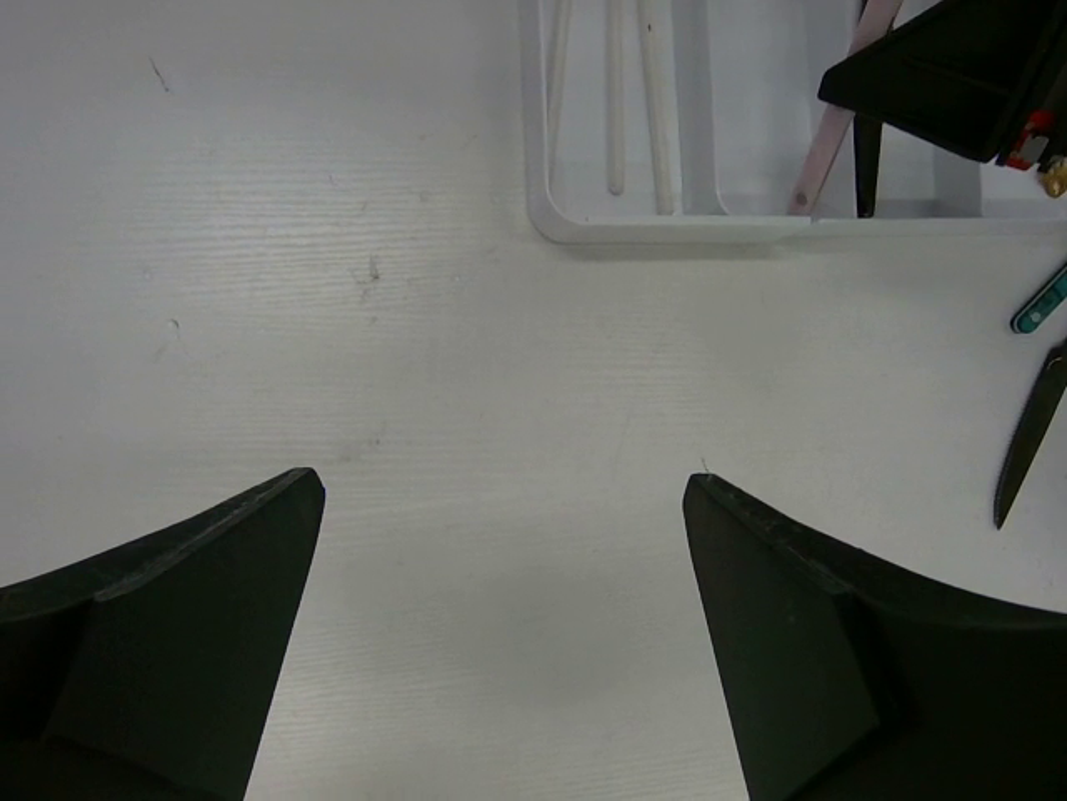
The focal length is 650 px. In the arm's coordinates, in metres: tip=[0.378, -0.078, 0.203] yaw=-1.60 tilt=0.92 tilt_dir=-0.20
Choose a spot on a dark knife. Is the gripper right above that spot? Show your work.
Dark knife: at (1051, 387)
Spot straight below the gripper: (436, 451)
Error right in the picture ≈ 0.374 m
Error up in the picture ≈ 0.038 m
Picture right, in the arm's axes = (cos(yaw), sin(yaw)) = (cos(-1.60), sin(-1.60)) = (-0.029, -1.000)
Picture up, in the arm's axes = (-sin(yaw), cos(yaw)) = (1.000, -0.029)
Move = error right * picture right + error up * picture up = 0.374 * (-0.029, -1.000) + 0.038 * (1.000, -0.029) = (0.027, -0.375) m
Goal = tip + move = (0.378, -0.078) + (0.027, -0.375) = (0.405, -0.453) m
Length of the move = sqrt(0.027^2 + (-0.375)^2) = 0.376 m
Lined up (within 0.02 m)? 0.376 >= 0.02, so no
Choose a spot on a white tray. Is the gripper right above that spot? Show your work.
White tray: at (742, 62)
Spot straight below the gripper: (436, 451)
Error right in the picture ≈ 0.162 m
Error up in the picture ≈ 0.211 m
Picture right, in the arm's axes = (cos(yaw), sin(yaw)) = (cos(-1.60), sin(-1.60)) = (-0.029, -1.000)
Picture up, in the arm's axes = (-sin(yaw), cos(yaw)) = (1.000, -0.029)
Move = error right * picture right + error up * picture up = 0.162 * (-0.029, -1.000) + 0.211 * (1.000, -0.029) = (0.206, -0.168) m
Goal = tip + move = (0.378, -0.078) + (0.206, -0.168) = (0.584, -0.246) m
Length of the move = sqrt(0.206^2 + (-0.168)^2) = 0.266 m
Lined up (within 0.02 m)? 0.266 >= 0.02, so no
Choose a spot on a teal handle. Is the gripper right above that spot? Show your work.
Teal handle: at (1036, 309)
Spot straight below the gripper: (436, 451)
Error right in the picture ≈ 0.358 m
Error up in the picture ≈ 0.084 m
Picture right, in the arm's axes = (cos(yaw), sin(yaw)) = (cos(-1.60), sin(-1.60)) = (-0.029, -1.000)
Picture up, in the arm's axes = (-sin(yaw), cos(yaw)) = (1.000, -0.029)
Move = error right * picture right + error up * picture up = 0.358 * (-0.029, -1.000) + 0.084 * (1.000, -0.029) = (0.074, -0.360) m
Goal = tip + move = (0.378, -0.078) + (0.074, -0.360) = (0.452, -0.438) m
Length of the move = sqrt(0.074^2 + (-0.360)^2) = 0.368 m
Lined up (within 0.02 m)? 0.368 >= 0.02, so no
